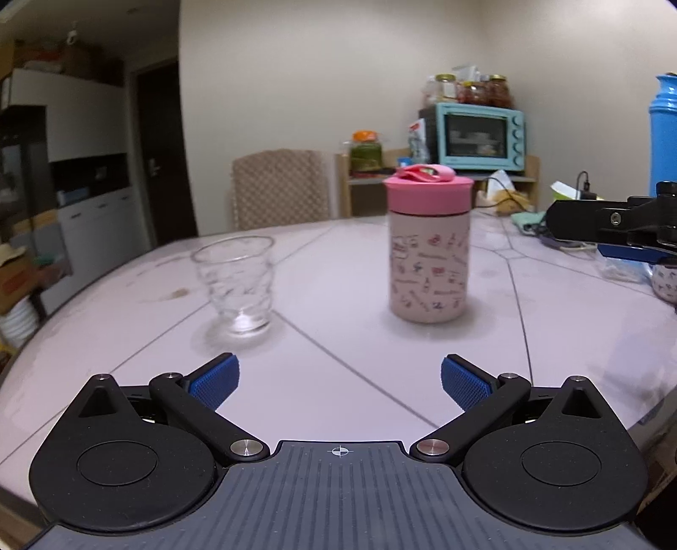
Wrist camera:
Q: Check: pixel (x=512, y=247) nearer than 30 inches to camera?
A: Yep.
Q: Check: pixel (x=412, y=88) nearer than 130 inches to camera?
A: Yep.
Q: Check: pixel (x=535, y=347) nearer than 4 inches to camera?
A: Nope.
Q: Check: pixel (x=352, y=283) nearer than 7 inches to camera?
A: Nope.
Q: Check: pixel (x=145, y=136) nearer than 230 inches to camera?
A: Yep.
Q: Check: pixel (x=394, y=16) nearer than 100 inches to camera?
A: Yep.
